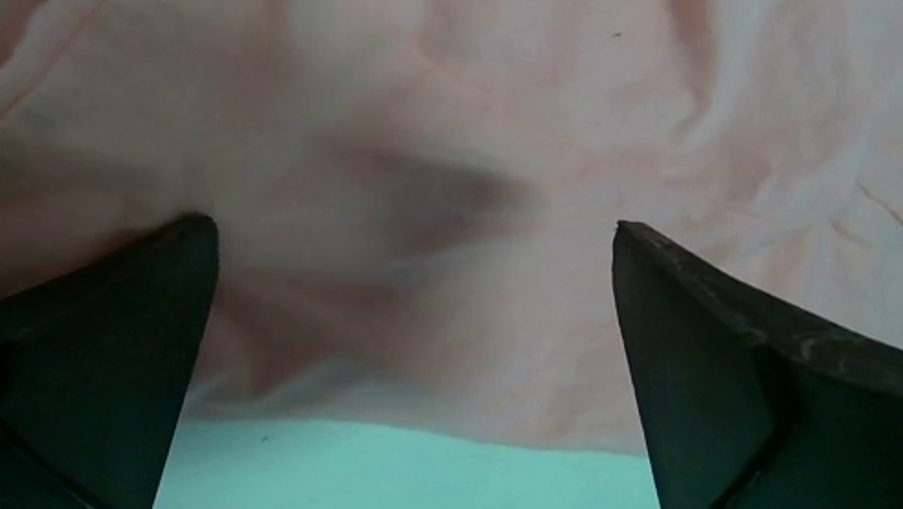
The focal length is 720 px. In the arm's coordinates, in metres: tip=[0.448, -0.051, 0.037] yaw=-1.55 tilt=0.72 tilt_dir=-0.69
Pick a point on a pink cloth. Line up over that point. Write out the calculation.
Pink cloth: at (503, 39)
Where the gripper would land: (370, 204)
Offset right in the picture: about 0.033 m
Offset up in the picture: about 0.035 m
Picture right, in the arm's axes = (cos(yaw), sin(yaw)) = (cos(-1.55), sin(-1.55)) = (0.021, -1.000)
Picture up, in the arm's axes = (-sin(yaw), cos(yaw)) = (1.000, 0.021)
Move = offset right * picture right + offset up * picture up = 0.033 * (0.021, -1.000) + 0.035 * (1.000, 0.021) = (0.036, -0.032) m
New position = tip + move = (0.448, -0.051) + (0.036, -0.032) = (0.484, -0.083) m
Length of the move = sqrt(0.036^2 + (-0.032)^2) = 0.048 m
Lined up before moving (within 0.02 m)? 0.048 >= 0.02, so no
